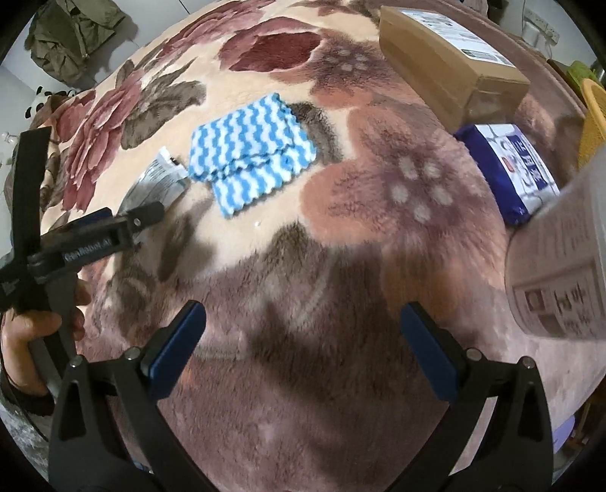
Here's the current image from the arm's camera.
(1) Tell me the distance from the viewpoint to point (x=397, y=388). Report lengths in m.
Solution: 0.124 metres.
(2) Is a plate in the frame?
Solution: No.
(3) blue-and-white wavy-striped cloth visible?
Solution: Yes.
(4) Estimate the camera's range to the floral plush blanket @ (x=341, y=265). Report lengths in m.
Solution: 0.166 metres.
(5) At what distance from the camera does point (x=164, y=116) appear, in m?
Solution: 0.295 metres.
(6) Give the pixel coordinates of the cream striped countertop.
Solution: Can't see any cream striped countertop.
